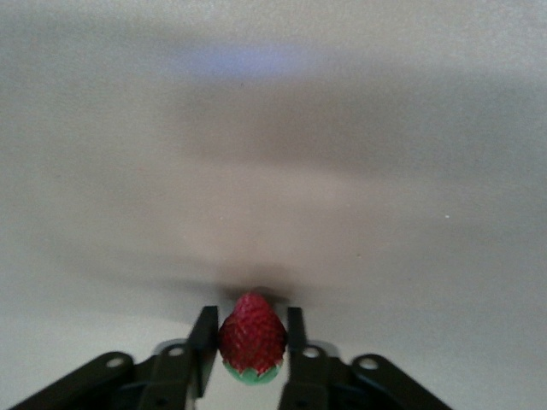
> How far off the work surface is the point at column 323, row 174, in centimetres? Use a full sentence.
Relative to the work surface, the height of the point at column 323, row 174 is 0.0 cm.
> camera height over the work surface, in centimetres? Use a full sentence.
The camera is 12.3 cm above the work surface.
